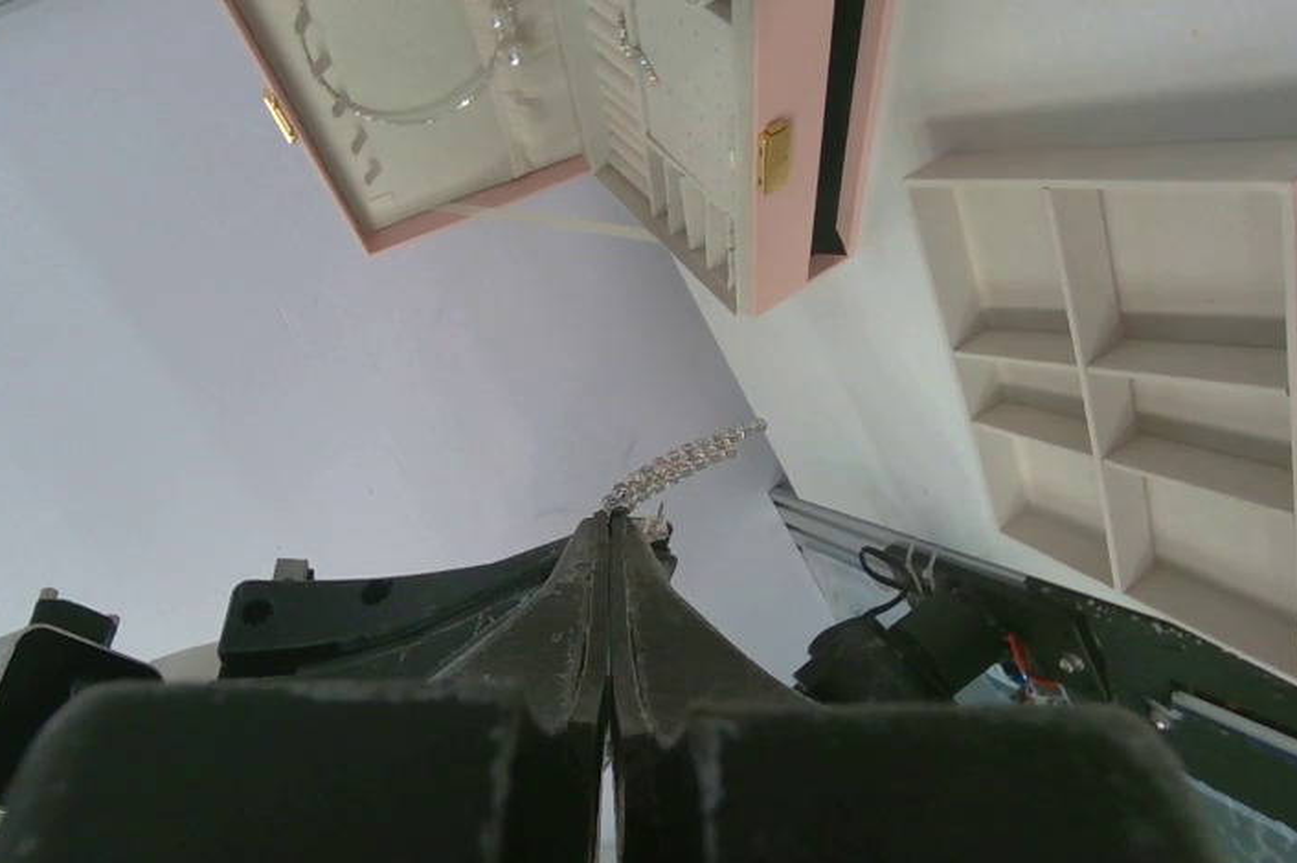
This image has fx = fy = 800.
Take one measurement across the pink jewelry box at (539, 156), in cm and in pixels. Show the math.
Physical size ~ 32.5 cm
Edges: (311, 156), (868, 156)
Size in the image = 868 - 311 = 557 px
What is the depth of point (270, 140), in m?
0.687
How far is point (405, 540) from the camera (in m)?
0.756
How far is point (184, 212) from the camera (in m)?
0.674
